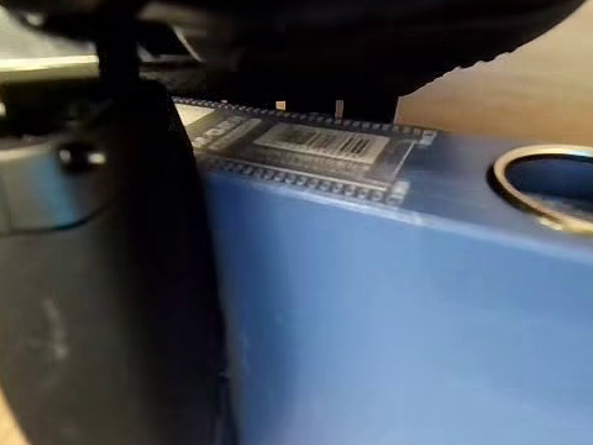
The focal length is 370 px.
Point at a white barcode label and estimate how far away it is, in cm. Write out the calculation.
Pixel: (289, 136)
Opposite edges: (263, 134), (381, 150)
Apparent span = sqrt((381 - 263)**2 + (150 - 134)**2) = 119 px
Real span ~ 2.4 cm
Distance from the camera = focal length * real span / apparent span = 370 * 2.4 / 119 = 7.5 cm
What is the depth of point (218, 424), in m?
0.077
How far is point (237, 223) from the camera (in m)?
0.067
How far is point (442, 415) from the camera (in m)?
0.084
